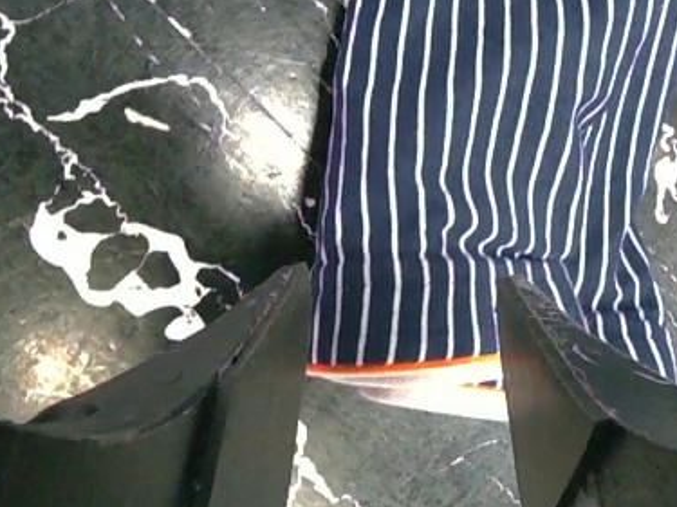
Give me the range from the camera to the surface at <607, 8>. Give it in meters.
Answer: approximately 0.176 m
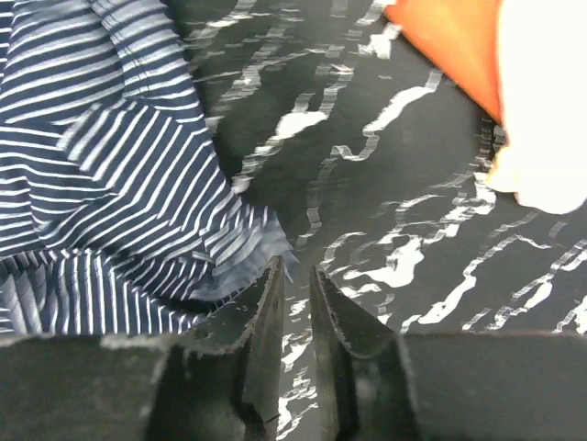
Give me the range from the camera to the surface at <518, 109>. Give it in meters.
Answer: approximately 0.225 m
